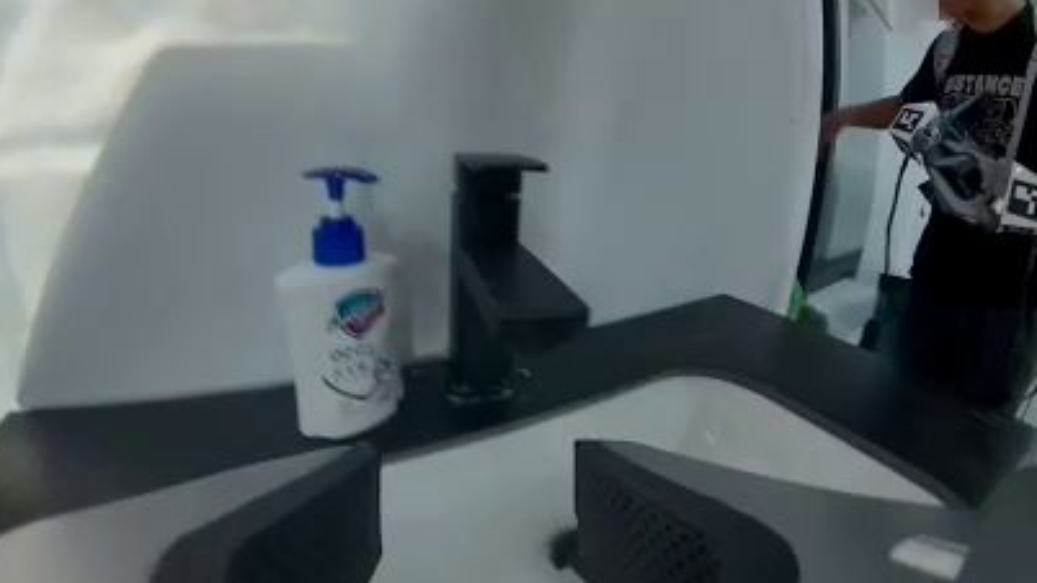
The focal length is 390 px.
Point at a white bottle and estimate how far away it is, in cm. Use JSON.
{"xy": [339, 295], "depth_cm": 21.1}
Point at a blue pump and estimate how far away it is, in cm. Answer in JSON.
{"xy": [339, 241], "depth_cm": 21.4}
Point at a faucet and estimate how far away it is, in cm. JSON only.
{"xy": [512, 305], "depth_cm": 16.4}
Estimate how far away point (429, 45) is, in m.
0.270
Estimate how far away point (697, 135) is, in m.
0.413
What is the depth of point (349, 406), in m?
0.233
